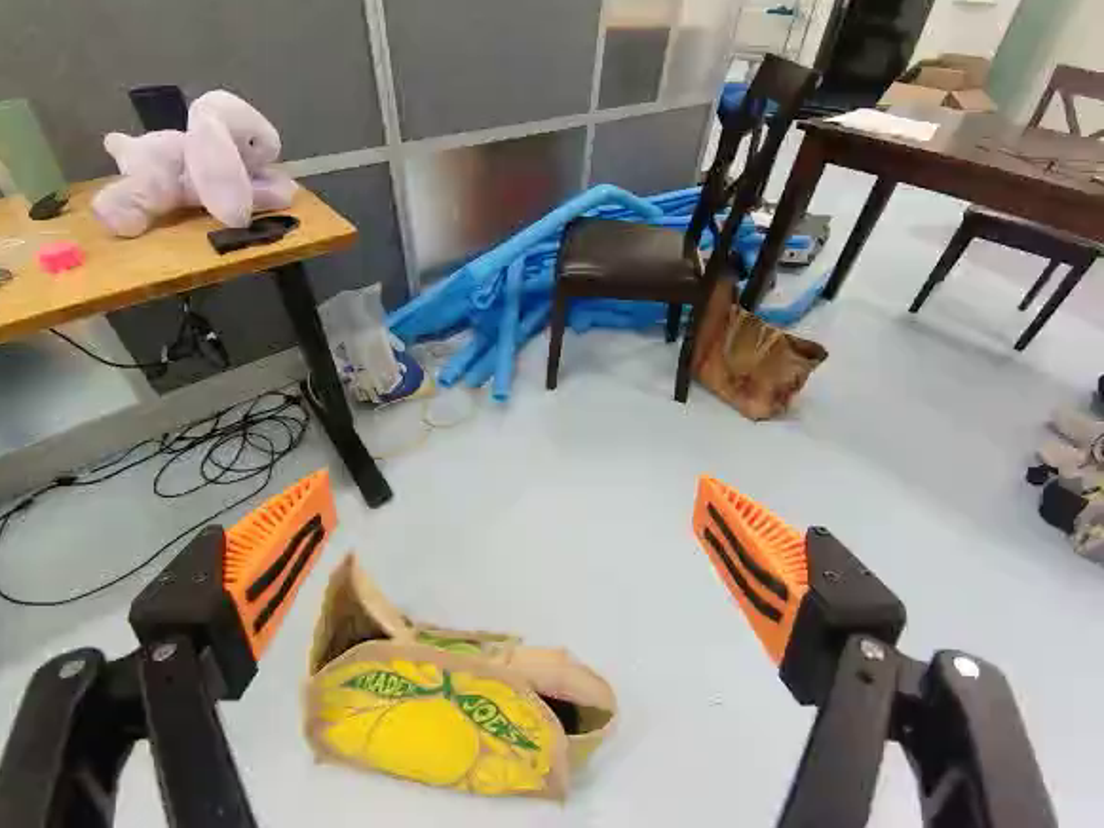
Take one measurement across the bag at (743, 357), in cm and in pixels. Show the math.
Actual span ≈ 29.0 cm
Edge pixels: (715, 394), (769, 323)
Span in the image = sqrt((769 - 715)^2 + (394 - 323)^2) = 89 px
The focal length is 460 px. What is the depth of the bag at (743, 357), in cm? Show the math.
Distance = focal length * actual span / span in the image = 460 * 29.0 / 89 = 149.9 cm
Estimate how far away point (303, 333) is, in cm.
95.9
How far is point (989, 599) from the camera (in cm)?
100.1
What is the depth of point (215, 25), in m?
1.021
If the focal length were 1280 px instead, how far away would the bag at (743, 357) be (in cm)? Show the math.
Distance = focal length * actual span / span in the image = 1280 * 29.0 / 89 = 417.1 cm
